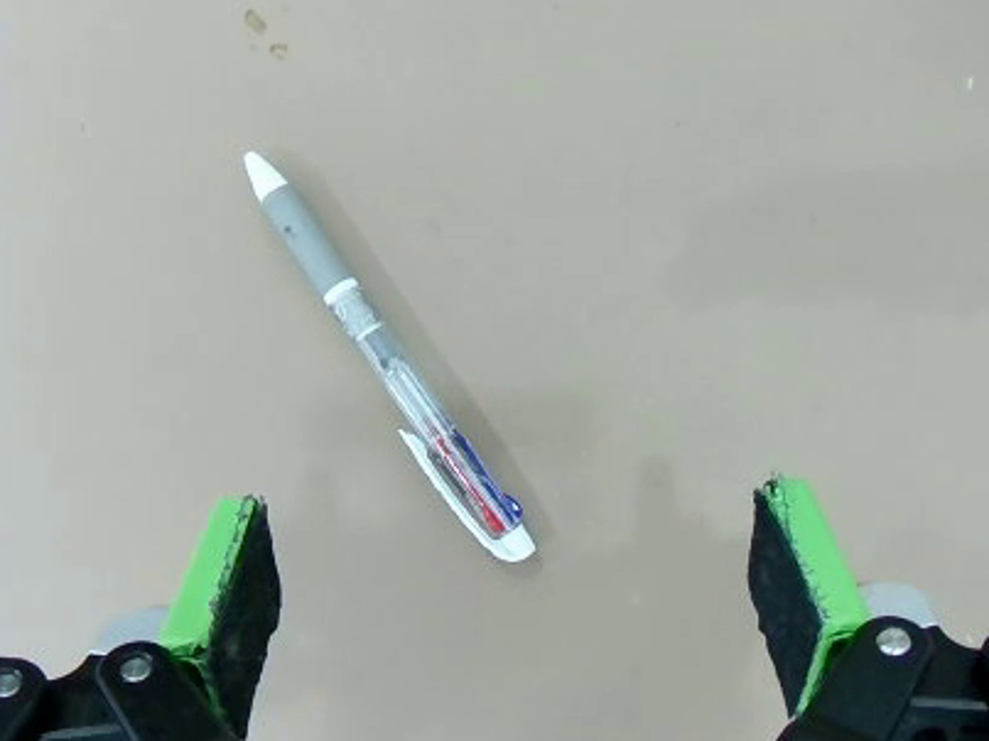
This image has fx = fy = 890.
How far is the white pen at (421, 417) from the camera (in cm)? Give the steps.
True span ≈ 14.2 cm
Edge pixels: (242, 164), (523, 561)
Span in the image = √((523 − 242)² + (561 − 164)²) = 486 px
Depth = focal length × true span / span in the image = 890 × 14.2 / 486 = 26.0 cm
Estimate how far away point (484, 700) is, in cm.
23.7
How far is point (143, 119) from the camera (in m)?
0.270
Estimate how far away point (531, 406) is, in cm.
24.4
